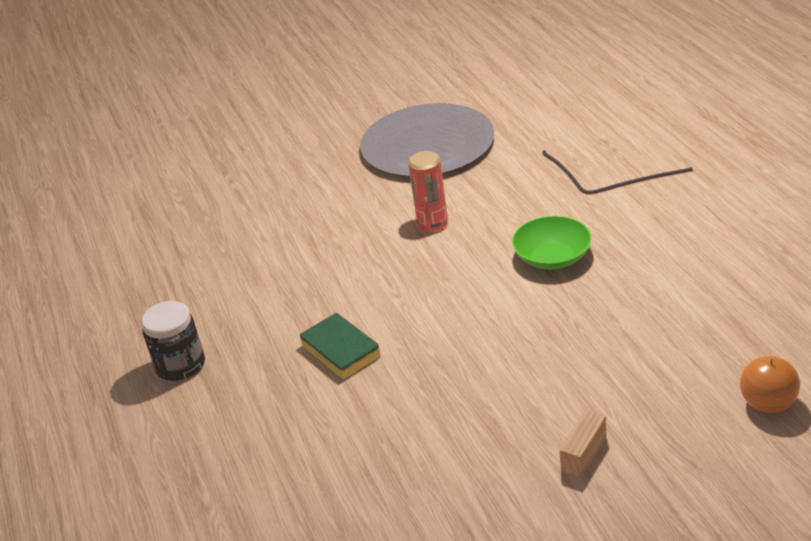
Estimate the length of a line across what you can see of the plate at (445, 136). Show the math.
Real size ≈ 24.9 cm
Edge pixels: (361, 143), (494, 133)
Size in the image = √((494 - 361)² + (143 - 133)²) = 133 px
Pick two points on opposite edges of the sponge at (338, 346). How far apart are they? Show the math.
Real size ≈ 7.7 cm
Edge pixels: (324, 364), (355, 326)
Size in the image = √((355 - 324)² + (364 - 326)²) = 49 px
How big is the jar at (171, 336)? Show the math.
Real size ≈ 12.0 cm
Edge pixels: (160, 302), (185, 379)
Size in the image = √((185 - 160)² + (379 - 302)²) = 81 px
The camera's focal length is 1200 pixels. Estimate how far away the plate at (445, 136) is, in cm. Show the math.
Distance = focal length · real size / size in the image = 1200 · 24.9 / 133 = 224.7 cm
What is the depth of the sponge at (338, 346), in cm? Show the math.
Distance = focal length · real size / size in the image = 1200 · 7.7 / 49 = 188.6 cm
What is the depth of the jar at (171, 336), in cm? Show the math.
Distance = focal length · real size / size in the image = 1200 · 12.0 / 81 = 177.8 cm
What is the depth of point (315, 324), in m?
1.875
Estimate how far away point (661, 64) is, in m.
2.373
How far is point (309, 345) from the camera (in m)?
1.810
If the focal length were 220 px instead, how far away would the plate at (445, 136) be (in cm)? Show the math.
Distance = focal length · real size / size in the image = 220 · 24.9 / 133 = 41.2 cm
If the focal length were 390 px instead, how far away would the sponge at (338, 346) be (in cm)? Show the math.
Distance = focal length · real size / size in the image = 390 · 7.7 / 49 = 61.3 cm
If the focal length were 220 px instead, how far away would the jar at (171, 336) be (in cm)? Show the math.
Distance = focal length · real size / size in the image = 220 · 12.0 / 81 = 32.6 cm
